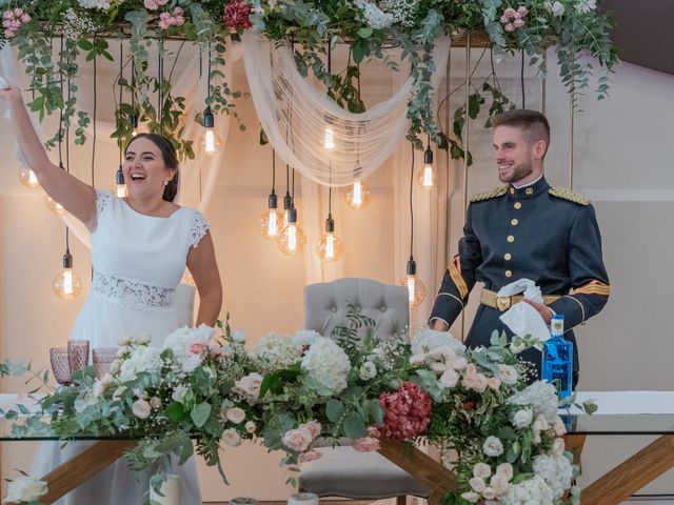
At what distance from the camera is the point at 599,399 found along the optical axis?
257cm

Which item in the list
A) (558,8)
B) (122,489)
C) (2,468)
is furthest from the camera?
(2,468)

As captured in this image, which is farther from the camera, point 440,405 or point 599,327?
point 599,327

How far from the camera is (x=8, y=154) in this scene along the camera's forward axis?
14.0 feet

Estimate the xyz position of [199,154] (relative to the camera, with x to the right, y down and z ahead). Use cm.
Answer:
(-58, -42, 389)

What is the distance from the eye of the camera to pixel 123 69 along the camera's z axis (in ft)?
13.8

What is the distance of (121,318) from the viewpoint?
2914mm

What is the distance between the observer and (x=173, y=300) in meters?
3.05

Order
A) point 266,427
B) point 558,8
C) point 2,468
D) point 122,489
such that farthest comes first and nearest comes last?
point 2,468 → point 558,8 → point 122,489 → point 266,427

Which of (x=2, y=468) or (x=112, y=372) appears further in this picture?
(x=2, y=468)

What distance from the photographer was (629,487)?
87.2 inches

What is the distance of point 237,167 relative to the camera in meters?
4.32

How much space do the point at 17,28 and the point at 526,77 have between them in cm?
227

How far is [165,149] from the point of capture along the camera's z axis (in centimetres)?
299

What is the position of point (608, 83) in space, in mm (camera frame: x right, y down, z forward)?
(1304, -813, 4414)

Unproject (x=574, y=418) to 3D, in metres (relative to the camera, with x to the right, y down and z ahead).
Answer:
(0.56, 0.39, 2.16)

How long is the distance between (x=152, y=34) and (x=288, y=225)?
1.02 metres

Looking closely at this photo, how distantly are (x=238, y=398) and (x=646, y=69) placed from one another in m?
3.24

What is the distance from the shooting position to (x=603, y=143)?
439 cm

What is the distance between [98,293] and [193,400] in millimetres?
1256

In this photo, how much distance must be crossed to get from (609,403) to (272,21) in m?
1.87

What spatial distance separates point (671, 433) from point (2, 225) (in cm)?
318

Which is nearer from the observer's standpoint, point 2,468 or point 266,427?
point 266,427
